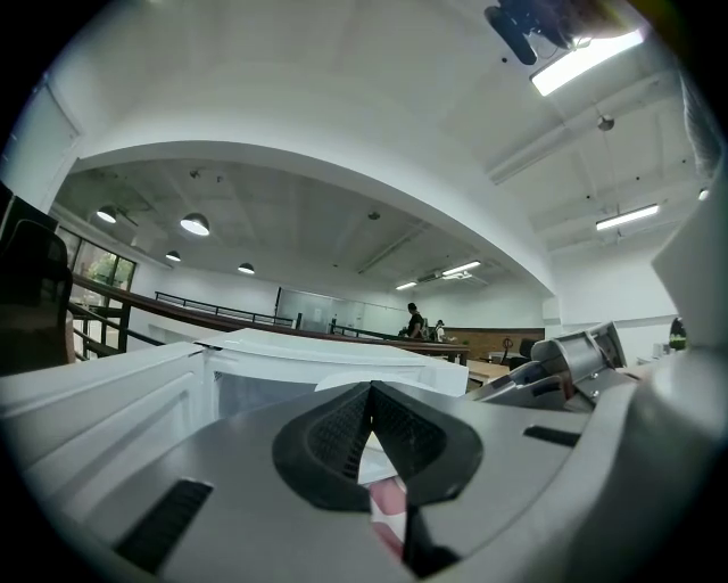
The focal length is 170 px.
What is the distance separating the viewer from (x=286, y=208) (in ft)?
11.38

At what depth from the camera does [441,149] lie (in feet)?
5.41

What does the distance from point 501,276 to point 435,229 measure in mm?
2602

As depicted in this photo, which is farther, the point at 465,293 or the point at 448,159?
the point at 465,293

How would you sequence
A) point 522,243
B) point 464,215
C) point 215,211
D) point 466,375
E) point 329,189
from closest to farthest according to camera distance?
point 466,375 < point 464,215 < point 522,243 < point 329,189 < point 215,211

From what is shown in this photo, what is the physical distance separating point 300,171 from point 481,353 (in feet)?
17.76

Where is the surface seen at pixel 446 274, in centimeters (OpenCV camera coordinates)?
(215.3, -52.8, 442.0)

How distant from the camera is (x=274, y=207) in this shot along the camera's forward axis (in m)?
3.43

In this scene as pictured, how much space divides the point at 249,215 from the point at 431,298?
6001 millimetres

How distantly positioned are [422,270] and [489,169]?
3.60 m

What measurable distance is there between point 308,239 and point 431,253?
3396mm

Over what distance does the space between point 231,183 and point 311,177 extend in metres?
3.02

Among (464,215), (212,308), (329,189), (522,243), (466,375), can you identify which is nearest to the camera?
(466,375)

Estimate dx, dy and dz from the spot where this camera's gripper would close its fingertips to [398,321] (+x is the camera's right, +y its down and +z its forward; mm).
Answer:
(1081, 895, 5747)

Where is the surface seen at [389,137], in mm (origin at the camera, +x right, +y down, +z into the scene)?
(222, -1569, 1355)

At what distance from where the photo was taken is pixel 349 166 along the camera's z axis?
3.637ft

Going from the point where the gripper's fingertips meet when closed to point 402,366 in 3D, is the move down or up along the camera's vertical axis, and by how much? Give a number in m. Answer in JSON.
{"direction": "down", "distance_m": 0.066}

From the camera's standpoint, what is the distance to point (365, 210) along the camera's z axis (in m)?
3.30

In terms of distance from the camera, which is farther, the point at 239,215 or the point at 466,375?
the point at 239,215

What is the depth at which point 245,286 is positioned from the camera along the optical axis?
4.75 meters

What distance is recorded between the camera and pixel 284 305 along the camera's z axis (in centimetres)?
509.1

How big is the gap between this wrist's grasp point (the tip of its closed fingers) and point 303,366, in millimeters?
142

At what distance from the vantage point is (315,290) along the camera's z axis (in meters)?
5.48

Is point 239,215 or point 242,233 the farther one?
point 242,233

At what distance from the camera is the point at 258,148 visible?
2.930 ft

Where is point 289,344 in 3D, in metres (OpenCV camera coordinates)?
(-0.147, 0.095, 0.302)

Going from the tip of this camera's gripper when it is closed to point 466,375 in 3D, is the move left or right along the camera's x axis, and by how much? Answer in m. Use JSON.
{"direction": "right", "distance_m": 0.190}
